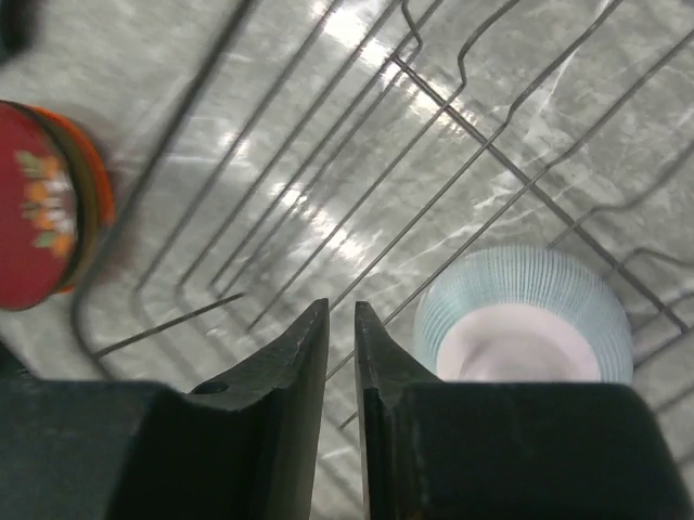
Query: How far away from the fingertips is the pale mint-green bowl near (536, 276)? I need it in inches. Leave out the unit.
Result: 4.0
